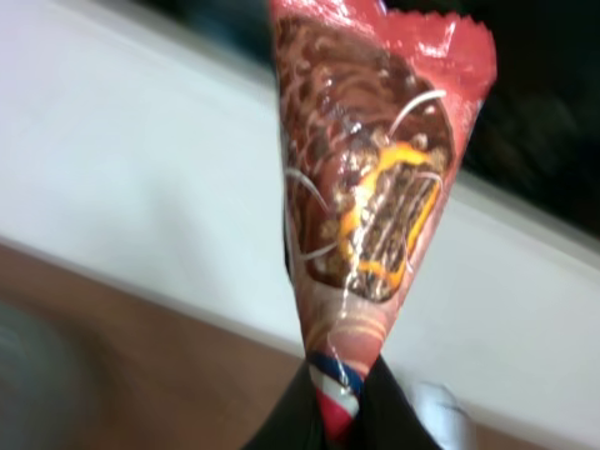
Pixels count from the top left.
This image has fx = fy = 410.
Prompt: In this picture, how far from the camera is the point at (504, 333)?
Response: 647 millimetres

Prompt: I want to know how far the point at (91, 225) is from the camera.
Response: 599 millimetres

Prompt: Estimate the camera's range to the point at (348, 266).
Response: 75 millimetres

